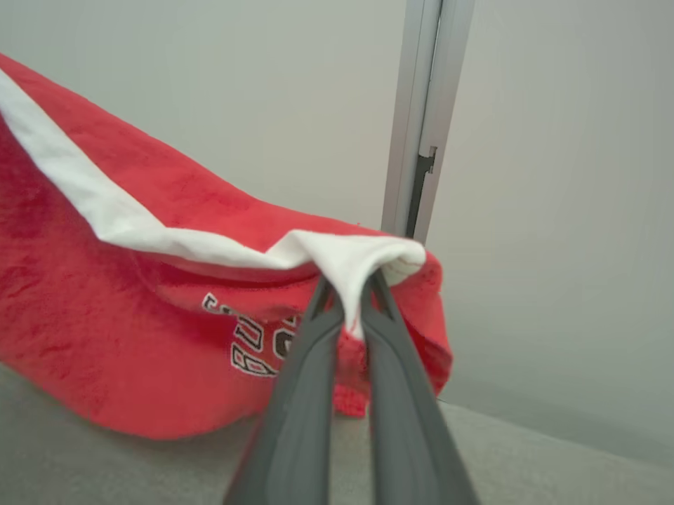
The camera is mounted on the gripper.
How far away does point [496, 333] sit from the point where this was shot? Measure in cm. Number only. 49.3
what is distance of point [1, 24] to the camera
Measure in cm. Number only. 60.0
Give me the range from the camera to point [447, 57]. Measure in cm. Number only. 36.7
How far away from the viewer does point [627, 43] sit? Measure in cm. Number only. 30.2
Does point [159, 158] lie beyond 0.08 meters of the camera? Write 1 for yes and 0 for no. 1
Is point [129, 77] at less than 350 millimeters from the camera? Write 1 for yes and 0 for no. 0
